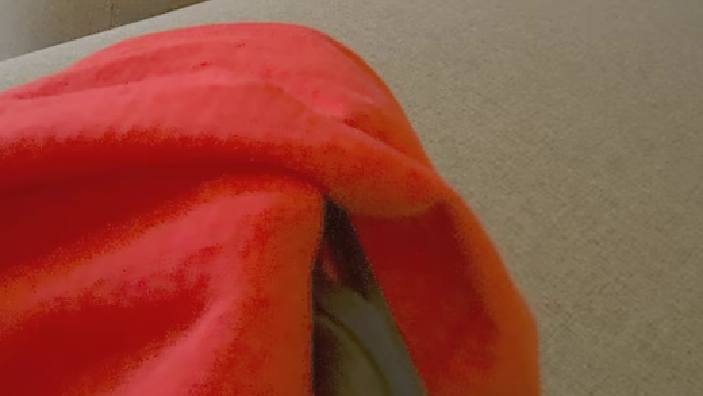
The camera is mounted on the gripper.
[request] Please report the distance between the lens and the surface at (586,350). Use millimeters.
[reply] Close to 274 millimeters.
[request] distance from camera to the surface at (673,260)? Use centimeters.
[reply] Roughly 32 centimeters from the viewpoint.
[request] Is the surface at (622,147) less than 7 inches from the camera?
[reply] No.
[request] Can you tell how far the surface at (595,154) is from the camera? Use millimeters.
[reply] That's 361 millimeters.
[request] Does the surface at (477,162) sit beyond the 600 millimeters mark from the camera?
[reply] No.
